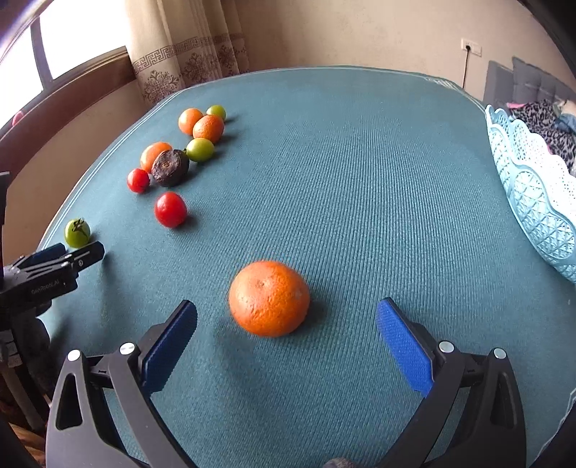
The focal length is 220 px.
Question: To touch the orange seen at 269,296, would the camera have to travel farther than the red tomato seen at 171,212 is from it?
Answer: no

Question: Which way would a fan aimed from the orange seen at 269,296 at the red tomato seen at 171,212 push the air, right or left as seen by the camera?
Answer: left

Question: If a bug swapped left and right in a detector, which object would it wrongly call the right one, the orange seen at 269,296 or the red tomato seen at 171,212?
Answer: the red tomato

Question: Hooking the dark wrinkled fruit seen at 171,165 and towing it rightward across the picture would take it which way, toward the centre or away from the centre?
Answer: toward the centre

